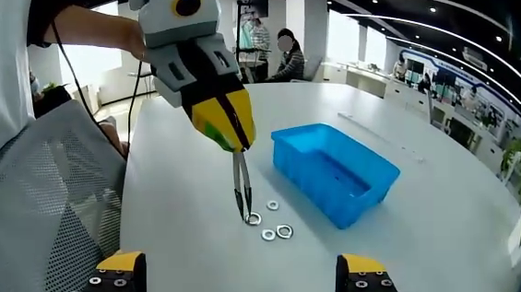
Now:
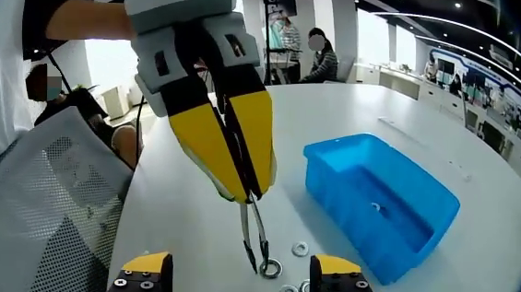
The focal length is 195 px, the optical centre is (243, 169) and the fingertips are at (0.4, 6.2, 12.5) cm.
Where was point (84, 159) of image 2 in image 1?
[83, 148]
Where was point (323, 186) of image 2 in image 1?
[287, 162]
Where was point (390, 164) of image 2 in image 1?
[341, 146]
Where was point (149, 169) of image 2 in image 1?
[140, 157]
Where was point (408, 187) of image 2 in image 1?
[357, 163]
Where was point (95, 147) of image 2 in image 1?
[93, 136]
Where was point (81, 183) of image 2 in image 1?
[81, 170]
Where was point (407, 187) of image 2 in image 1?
[356, 163]
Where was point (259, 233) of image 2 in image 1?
[244, 184]
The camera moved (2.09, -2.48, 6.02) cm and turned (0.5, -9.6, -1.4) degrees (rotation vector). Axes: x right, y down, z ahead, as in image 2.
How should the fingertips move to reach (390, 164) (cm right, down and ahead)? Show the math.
Same point in image 1: (341, 146)
Lens distortion: too large to triangulate
Estimated depth ≈ 19.9 cm
Right of the camera ≈ 18.9 cm
Down from the camera ≈ -0.6 cm
From the fingertips = (right, down, depth) - fingertips = (18.9, -0.6, 19.9) - (0.4, 6.2, 12.5) = (18.5, -6.8, 7.4) cm
Between the fingers? no
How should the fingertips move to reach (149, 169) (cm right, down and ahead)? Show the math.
Same point in image 1: (140, 157)
Lens distortion: too large to triangulate
Estimated depth ≈ 29.1 cm
Right of the camera ≈ -15.2 cm
Down from the camera ≈ 0.0 cm
From the fingertips = (right, down, depth) - fingertips = (-15.2, 0.0, 29.1) - (0.4, 6.2, 12.5) = (-15.6, -6.2, 16.6) cm
Between the fingers? no
